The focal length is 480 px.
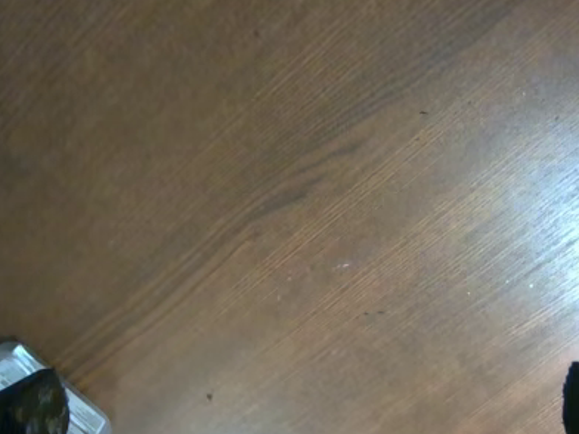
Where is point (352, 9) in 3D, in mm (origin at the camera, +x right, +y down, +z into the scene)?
(41, -133, 308)

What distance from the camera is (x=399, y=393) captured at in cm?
37.2

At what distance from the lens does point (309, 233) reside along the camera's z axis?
0.34 m

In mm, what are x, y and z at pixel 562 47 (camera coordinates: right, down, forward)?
(176, -109, 305)

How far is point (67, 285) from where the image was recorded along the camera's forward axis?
36.6cm

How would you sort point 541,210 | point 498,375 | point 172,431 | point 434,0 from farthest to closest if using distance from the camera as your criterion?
point 172,431
point 498,375
point 541,210
point 434,0

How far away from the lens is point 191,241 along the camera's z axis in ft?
1.15

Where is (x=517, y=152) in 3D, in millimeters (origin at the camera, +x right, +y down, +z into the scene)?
(155, -44, 322)

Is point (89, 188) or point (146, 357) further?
point (146, 357)

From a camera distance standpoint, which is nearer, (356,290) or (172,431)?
(356,290)

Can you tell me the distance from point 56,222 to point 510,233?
328 mm

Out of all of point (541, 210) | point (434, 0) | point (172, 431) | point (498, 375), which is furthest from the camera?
point (172, 431)

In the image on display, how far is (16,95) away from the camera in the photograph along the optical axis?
33.4 cm

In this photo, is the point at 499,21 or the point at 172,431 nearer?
the point at 499,21

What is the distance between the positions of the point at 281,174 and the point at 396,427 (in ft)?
0.73

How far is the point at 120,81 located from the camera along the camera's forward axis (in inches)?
12.91

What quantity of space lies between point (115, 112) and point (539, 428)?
400 millimetres

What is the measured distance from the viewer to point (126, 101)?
0.33 m

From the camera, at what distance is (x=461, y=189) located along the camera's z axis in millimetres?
331

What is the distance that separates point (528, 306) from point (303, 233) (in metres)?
0.17

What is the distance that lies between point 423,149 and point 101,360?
0.964ft

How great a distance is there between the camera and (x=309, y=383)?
14.73 inches

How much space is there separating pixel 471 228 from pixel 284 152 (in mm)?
143
